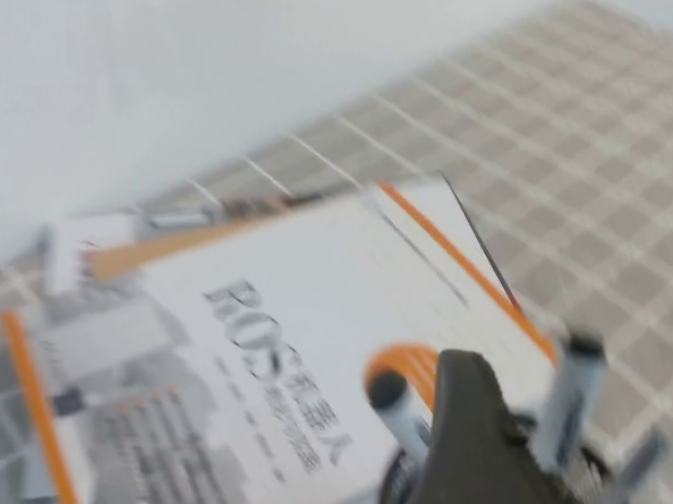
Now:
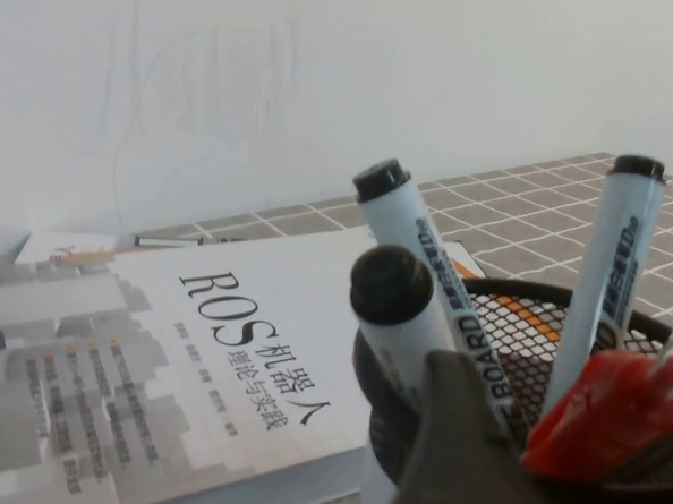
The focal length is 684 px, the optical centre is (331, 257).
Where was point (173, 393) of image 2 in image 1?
[229, 441]
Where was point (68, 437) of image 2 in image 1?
[160, 498]
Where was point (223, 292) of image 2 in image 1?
[245, 309]
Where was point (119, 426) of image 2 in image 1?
[195, 482]
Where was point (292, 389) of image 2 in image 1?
[320, 425]
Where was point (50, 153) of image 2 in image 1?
[56, 155]
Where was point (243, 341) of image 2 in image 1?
[272, 372]
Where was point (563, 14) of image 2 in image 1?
out of view
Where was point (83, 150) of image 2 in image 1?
[85, 144]
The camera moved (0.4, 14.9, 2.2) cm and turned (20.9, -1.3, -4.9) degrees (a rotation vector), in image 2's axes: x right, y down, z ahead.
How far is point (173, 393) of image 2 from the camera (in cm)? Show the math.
Match in image 1: (229, 441)
Lens distortion: small
Without the rotation = (229, 441) rotated by (-20.9, 1.3, 4.9) degrees = (197, 740)
Shift in y = 740 - 393 = 347 px
Pixels from centre = 740 - 257 = 483 px
Depth = (focal length * move down - pixels from centre * move ahead) / shift = (684 * 14.9 - 483 * 2.2) / 347 = (10191.6 - 1062.6) / 347 = 9129 / 347 = 26.3 cm
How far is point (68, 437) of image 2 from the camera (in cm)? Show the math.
Match in image 1: (160, 498)
Lens distortion: small
Without the rotation = (160, 498) rotated by (-20.9, 1.3, 4.9) degrees = (103, 813)
Shift in y = 813 - 437 = 376 px
Pixels from centre = 813 - 257 = 556 px
Depth = (focal length * move down - pixels from centre * move ahead) / shift = (684 * 14.9 - 556 * 2.2) / 376 = (10191.6 - 1223.2) / 376 = 8968.4 / 376 = 23.9 cm
